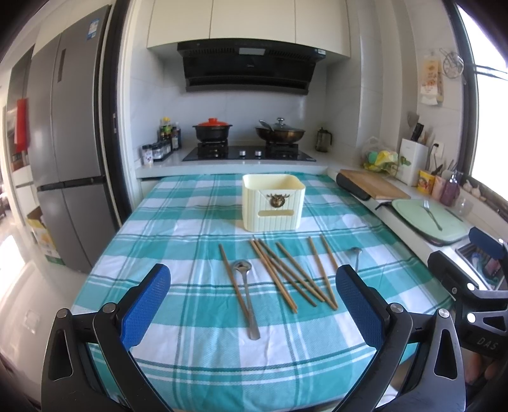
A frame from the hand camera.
Edge to edge, how wide is the cream utensil holder at (272, 199)?
Answer: Approximately 6.3 inches.
How far away from the viewer does the wooden chopstick at (274, 276) sit?
Answer: Approximately 15.1 inches.
I'd like the distance from the camera to the metal spoon at (242, 266).
Answer: Approximately 16.1 inches.
Measure the wooden chopstick at (274, 276) to the teal-and-white checked cloth at (196, 354), straight line.
Answer: Approximately 8.5 inches.
